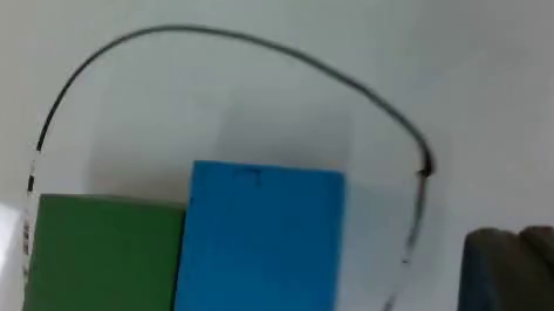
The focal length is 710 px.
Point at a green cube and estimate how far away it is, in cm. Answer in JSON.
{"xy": [101, 268], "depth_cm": 23.0}
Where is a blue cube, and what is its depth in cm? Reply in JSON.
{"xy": [261, 244], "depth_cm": 22.1}
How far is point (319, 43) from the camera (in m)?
0.283
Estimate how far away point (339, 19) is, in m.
0.283
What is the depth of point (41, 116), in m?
0.300
